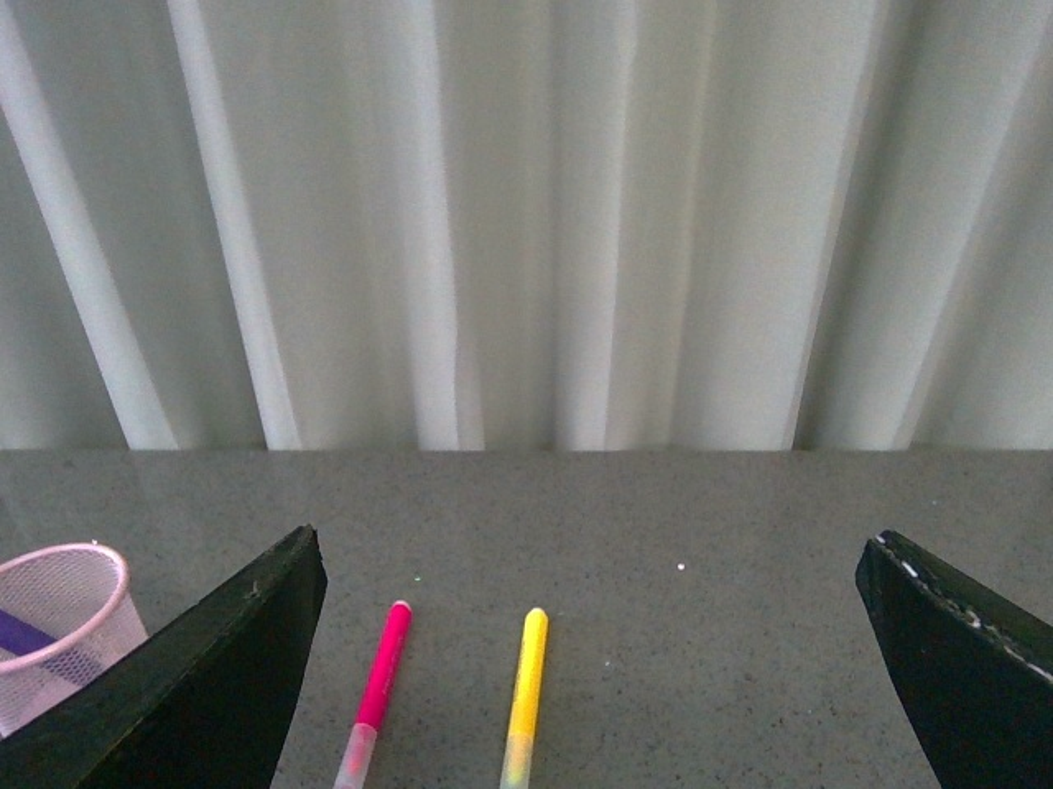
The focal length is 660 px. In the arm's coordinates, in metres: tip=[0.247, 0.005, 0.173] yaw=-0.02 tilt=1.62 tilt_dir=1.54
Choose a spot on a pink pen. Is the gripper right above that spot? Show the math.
Pink pen: pixel (377, 684)
Spot straight below the gripper: below the picture
Offset right in the picture ≈ -0.105 m
Offset up in the picture ≈ 0.197 m
Picture right, in the arm's axes = (cos(yaw), sin(yaw)) = (cos(-0.02), sin(-0.02)) = (1.000, -0.020)
Picture up, in the arm's axes = (-sin(yaw), cos(yaw)) = (0.020, 1.000)
Move = offset right · picture right + offset up · picture up = -0.105 · (1.000, -0.020) + 0.197 · (0.020, 1.000) = (-0.101, 0.199) m
Target = tip + move = (0.247, 0.005) + (-0.101, 0.199) = (0.146, 0.204) m
Distance to move = √((-0.101)² + 0.199²) = 0.223 m
Lined up (within 0.02 m)? 0.223 ≥ 0.02, so no
